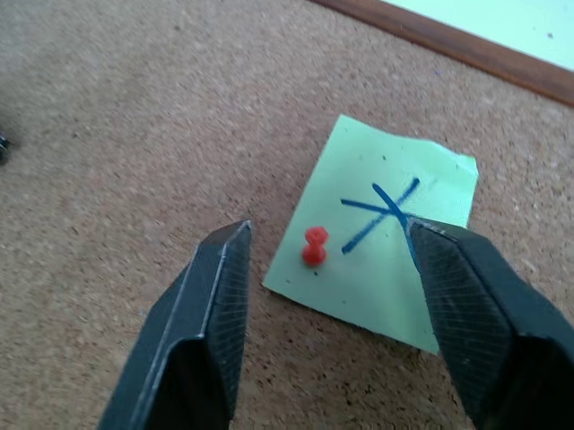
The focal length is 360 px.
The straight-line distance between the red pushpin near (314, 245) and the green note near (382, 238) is 0.02 meters.
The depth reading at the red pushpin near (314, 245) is 0.10 meters.
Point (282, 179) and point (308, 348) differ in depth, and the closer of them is point (308, 348).
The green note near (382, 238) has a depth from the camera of 0.11 meters.
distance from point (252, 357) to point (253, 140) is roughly 0.08 meters
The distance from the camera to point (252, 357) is 0.10 meters.
